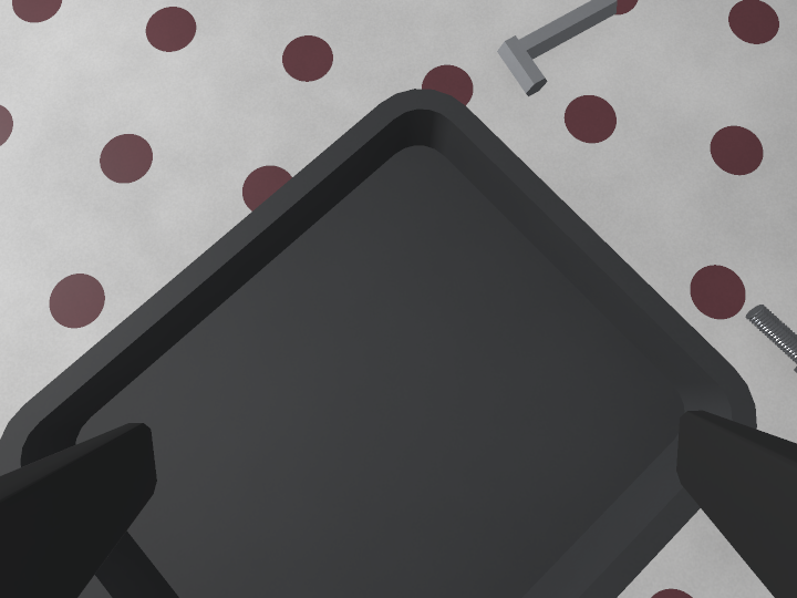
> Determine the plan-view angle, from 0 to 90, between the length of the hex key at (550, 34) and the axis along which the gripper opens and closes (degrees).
29
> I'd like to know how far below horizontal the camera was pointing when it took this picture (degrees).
80
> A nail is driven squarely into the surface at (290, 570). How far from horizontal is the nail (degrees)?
90
